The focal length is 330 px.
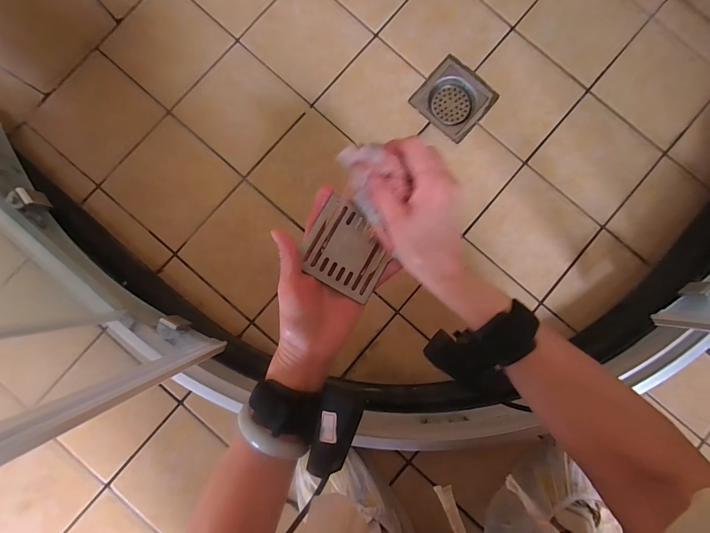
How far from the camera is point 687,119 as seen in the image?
19.44 inches

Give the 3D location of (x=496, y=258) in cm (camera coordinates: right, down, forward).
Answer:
(20.8, -1.2, 48.5)

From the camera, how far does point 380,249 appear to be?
0.320m

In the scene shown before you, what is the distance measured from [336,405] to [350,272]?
11.7cm

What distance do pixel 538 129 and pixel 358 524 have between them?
545 mm

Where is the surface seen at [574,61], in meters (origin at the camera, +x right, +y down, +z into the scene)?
(0.334, -0.311, 0.501)

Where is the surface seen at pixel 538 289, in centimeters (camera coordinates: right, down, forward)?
(26.9, 3.3, 48.3)

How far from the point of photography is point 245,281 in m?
0.485

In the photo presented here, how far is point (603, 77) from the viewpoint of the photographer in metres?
0.501

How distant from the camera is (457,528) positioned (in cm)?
23.3

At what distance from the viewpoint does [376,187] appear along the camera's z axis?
0.291m

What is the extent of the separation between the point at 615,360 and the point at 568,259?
0.147 m

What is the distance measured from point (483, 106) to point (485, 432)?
17.95 inches

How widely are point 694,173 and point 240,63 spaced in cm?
68.6

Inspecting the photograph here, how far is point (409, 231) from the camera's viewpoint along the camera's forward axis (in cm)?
27.6

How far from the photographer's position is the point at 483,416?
0.393 m

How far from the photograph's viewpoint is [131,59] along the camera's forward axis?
1.582 feet

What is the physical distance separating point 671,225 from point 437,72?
1.340ft

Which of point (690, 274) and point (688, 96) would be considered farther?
point (688, 96)

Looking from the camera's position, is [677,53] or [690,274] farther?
[677,53]
